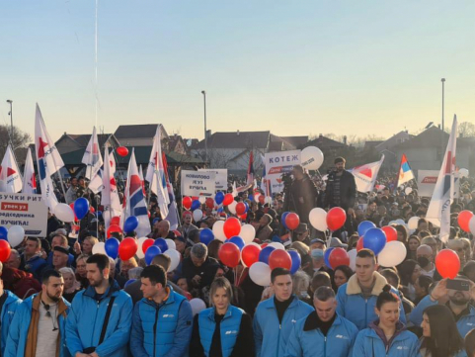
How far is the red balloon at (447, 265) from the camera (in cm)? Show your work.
Endpoints: (447, 248), (447, 279)
Physical size ≈ 35.0 cm
Apparent size = 279 - 248 = 31 px
Focal length ≈ 590 px
Distance from the camera = focal length * physical size / apparent size = 590 * 35.0 / 31 = 666.1 cm
